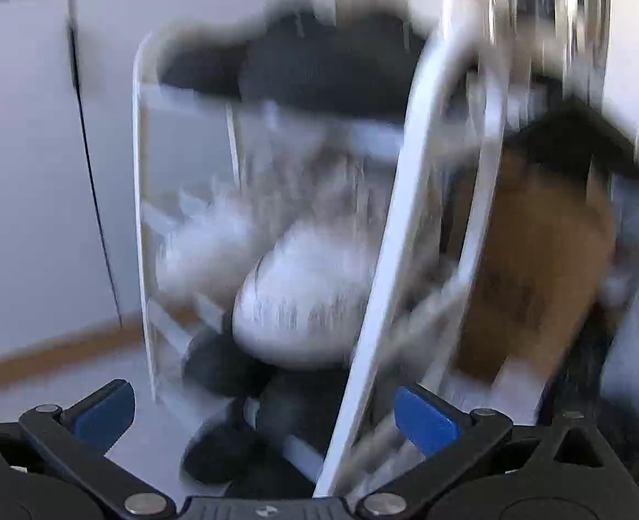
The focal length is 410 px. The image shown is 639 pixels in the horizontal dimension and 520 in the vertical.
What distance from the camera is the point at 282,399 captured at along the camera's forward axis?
0.38 metres

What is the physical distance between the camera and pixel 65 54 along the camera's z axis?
0.44 metres

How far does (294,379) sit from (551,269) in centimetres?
41.5

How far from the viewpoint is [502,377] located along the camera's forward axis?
0.59m

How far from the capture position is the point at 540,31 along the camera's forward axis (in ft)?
2.95

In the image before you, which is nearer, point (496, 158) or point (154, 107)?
point (496, 158)

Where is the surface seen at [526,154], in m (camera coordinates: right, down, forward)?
(0.350, -0.180, 0.607)

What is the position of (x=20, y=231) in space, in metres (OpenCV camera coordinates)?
(-0.456, -0.053, 0.504)

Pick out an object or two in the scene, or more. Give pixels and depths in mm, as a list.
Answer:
- rack (388, 258): 258 mm
- white sneakers (300, 301): 270 mm

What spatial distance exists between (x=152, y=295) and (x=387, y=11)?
19.20 inches

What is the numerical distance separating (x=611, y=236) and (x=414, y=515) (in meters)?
0.56

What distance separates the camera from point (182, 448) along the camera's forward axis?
0.56 metres

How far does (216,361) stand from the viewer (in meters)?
0.41

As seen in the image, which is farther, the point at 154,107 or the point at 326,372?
the point at 154,107

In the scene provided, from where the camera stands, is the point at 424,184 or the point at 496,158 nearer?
the point at 424,184

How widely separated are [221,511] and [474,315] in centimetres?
67.5

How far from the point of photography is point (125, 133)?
547mm

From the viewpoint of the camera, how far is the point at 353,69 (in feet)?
0.73
